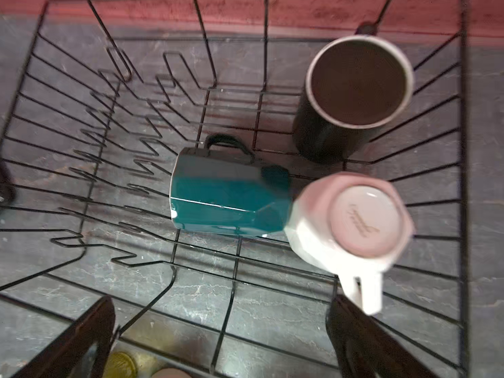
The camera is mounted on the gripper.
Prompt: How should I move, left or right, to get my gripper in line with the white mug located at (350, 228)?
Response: right

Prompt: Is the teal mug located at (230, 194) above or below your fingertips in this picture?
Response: above

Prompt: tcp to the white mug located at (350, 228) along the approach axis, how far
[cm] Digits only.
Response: 6.0

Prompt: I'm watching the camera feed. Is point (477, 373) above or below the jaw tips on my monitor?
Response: below

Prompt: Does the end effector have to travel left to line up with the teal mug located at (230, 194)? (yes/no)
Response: no

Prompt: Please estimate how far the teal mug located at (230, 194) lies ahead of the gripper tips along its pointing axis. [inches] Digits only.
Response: 4.7

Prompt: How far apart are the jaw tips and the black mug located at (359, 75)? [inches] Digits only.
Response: 8.0

